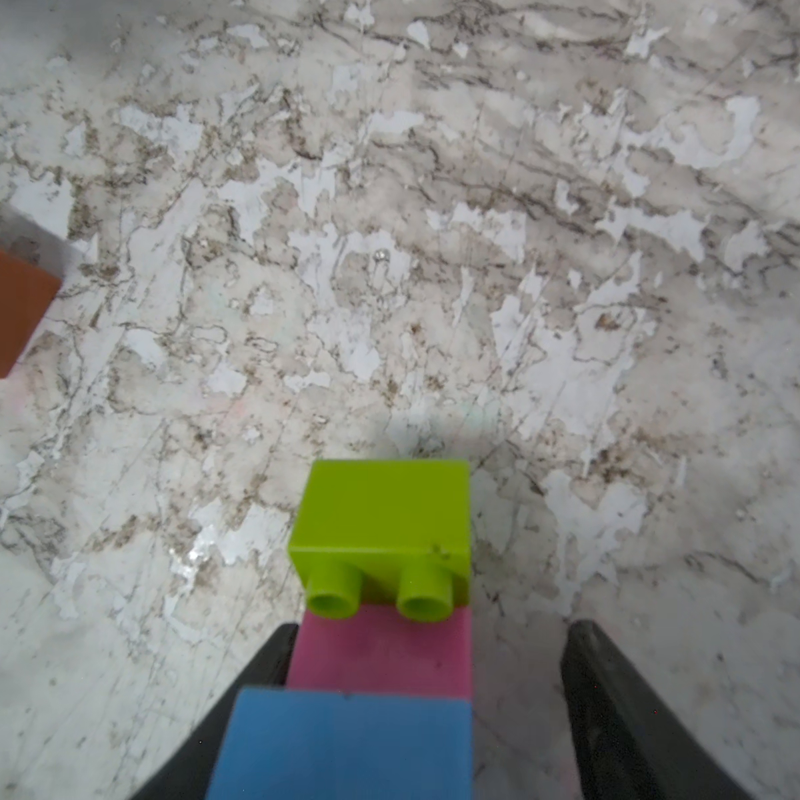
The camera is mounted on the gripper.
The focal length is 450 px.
**In this image, how far are the gripper's fingertips from the lime green brick seen at (379,545)?
A. 0.075 m B. 0.157 m C. 0.036 m**
C.

**In this image, how far are the gripper's fingertips from the blue brick seen at (312,745)?
A. 0.007 m B. 0.024 m C. 0.013 m D. 0.043 m**
D.

